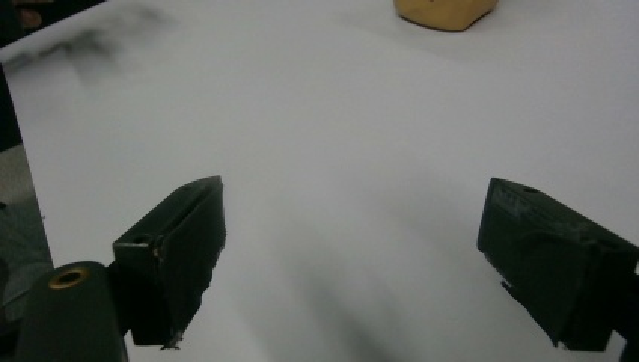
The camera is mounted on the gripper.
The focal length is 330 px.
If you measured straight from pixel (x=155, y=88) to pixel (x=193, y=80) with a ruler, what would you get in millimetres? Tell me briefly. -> Straight line: 37 millimeters.
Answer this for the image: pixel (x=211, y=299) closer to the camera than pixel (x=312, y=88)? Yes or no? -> yes
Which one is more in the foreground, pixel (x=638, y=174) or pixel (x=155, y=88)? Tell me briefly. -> Pixel (x=638, y=174), it seems.
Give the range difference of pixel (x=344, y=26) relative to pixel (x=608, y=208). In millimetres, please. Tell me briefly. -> Something like 154 millimeters.
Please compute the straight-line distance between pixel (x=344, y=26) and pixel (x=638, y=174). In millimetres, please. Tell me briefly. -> About 240 millimeters apart.
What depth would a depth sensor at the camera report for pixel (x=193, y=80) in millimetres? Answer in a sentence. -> It's about 295 millimeters away.
